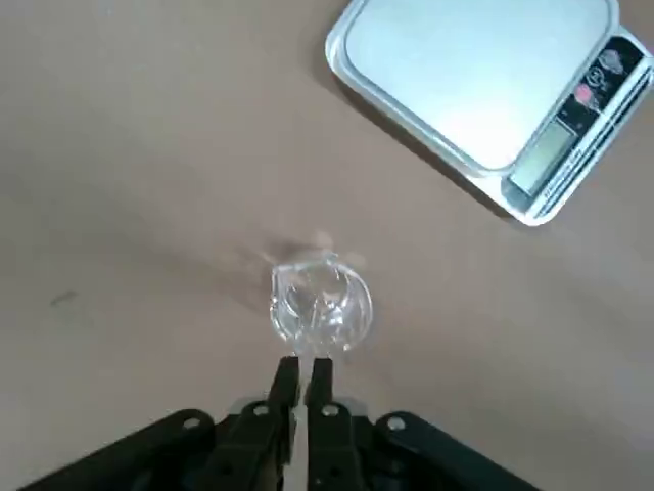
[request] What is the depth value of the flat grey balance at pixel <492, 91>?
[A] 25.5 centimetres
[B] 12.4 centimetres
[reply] [A]
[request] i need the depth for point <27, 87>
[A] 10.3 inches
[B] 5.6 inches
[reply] [A]
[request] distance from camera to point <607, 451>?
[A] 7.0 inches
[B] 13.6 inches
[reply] [B]
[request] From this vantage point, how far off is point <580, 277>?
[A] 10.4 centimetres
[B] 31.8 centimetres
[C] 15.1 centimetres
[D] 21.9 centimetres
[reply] [B]
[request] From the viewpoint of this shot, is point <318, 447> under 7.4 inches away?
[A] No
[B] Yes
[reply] [B]
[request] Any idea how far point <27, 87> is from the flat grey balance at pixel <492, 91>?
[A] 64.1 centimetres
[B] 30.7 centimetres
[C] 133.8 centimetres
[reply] [B]
